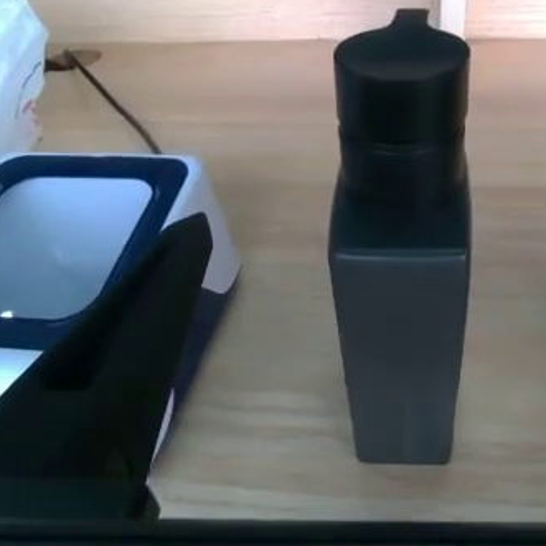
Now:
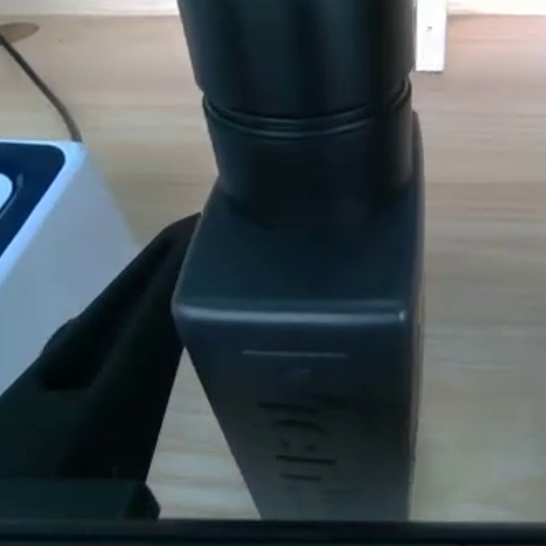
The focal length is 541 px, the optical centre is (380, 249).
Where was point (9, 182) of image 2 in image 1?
[148, 186]
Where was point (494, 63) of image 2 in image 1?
[506, 83]
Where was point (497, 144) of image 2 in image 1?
[511, 153]
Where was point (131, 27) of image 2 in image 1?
[184, 52]
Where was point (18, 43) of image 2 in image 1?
[90, 68]
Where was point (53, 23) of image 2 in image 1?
[113, 50]
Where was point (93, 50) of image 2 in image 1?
[154, 73]
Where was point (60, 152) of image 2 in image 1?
[183, 164]
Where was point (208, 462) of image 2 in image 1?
[296, 398]
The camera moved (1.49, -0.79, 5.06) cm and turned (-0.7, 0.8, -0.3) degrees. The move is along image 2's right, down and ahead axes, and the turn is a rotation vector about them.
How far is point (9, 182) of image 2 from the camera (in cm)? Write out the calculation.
In image 1: (148, 186)
Lens distortion: small
With the camera's turn undone = (148, 186) rotated by (0.7, -0.8, 0.3) degrees = (139, 178)
Shift in x = 139 - 9 = 130 px
Pixels from centre = 139 - 380 = -241 px
Depth = (focal length × move right - pixels from centre × move ahead) / shift = (541 × 1.49 - (-241) × 5.06) / 130 = (806.09 - (-1219.46)) / 130 = 2025.55 / 130 = 15.6 cm
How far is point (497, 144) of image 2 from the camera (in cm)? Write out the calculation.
In image 1: (511, 153)
Lens distortion: small
With the camera's turn undone = (511, 153) rotated by (0.7, -0.8, 0.3) degrees = (504, 147)
Shift in x = 504 - 497 = 7 px, too small to triangulate
Depth ≈ 26.7 cm
